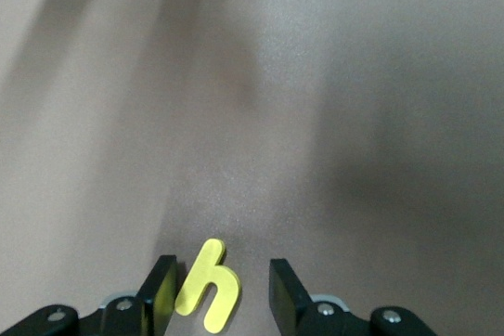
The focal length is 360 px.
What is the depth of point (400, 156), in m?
0.165
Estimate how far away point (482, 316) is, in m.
0.142
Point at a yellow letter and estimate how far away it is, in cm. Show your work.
Pixel: (205, 272)
Opposite edges: (188, 272), (238, 297)
Size in the image = √((238 − 188)² + (297 − 272)²) = 56 px
Physical size ≈ 2.4 cm
Depth = focal length × physical size ÷ size in the image = 360 × 2.4 ÷ 56 = 15.4 cm
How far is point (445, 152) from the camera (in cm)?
16.4
